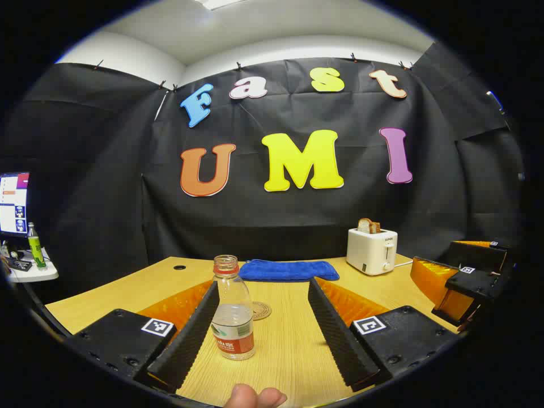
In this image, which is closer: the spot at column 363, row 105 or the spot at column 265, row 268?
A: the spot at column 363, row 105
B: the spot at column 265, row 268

B

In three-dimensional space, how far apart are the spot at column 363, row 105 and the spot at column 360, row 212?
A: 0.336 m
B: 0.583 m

B

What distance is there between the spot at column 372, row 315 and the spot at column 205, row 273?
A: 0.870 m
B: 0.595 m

B

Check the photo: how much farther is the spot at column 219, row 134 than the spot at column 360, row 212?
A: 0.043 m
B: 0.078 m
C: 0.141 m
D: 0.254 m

C

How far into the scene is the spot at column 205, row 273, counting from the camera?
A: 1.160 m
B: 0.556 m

B

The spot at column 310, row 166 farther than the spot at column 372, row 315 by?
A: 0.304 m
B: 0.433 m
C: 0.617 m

C

